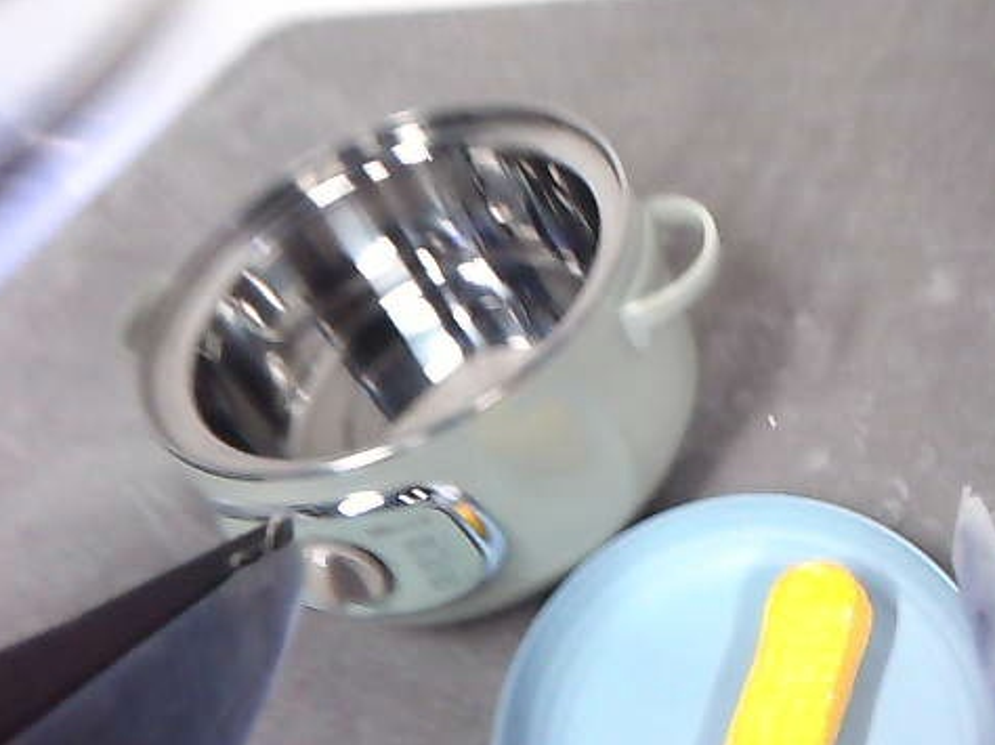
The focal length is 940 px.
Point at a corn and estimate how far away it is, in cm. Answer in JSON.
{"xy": [788, 710], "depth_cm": 34.1}
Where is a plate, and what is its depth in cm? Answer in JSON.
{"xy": [620, 701], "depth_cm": 39.7}
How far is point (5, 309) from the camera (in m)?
0.776
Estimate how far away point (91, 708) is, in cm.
8.5
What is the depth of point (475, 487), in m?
0.369
